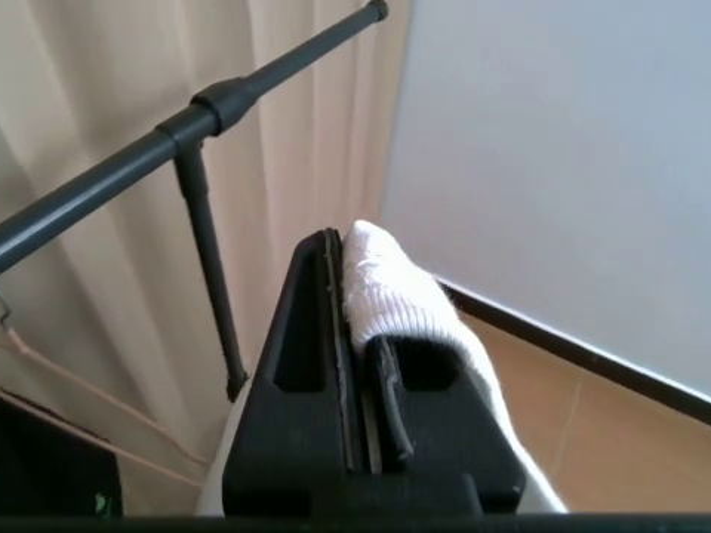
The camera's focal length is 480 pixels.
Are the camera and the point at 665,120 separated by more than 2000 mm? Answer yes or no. no
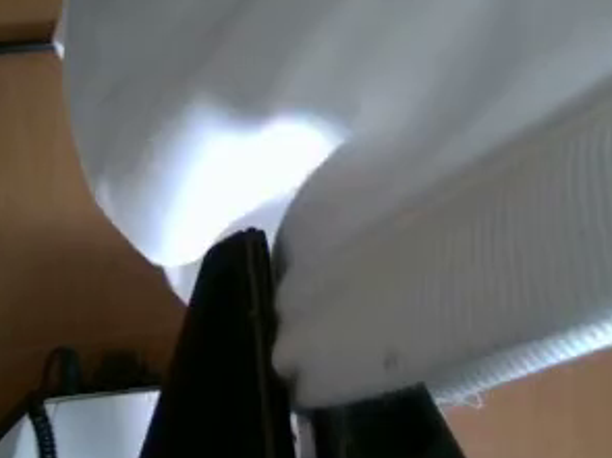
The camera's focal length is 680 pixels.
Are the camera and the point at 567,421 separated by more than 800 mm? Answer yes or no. yes
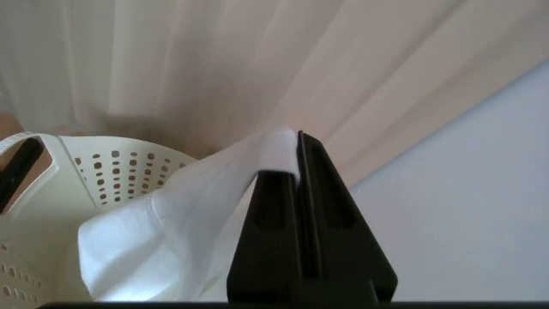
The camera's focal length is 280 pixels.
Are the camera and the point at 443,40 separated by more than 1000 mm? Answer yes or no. no
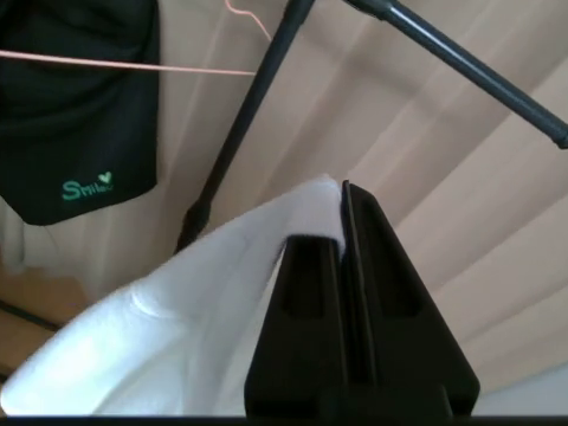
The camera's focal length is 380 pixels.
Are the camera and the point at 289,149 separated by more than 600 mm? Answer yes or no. yes
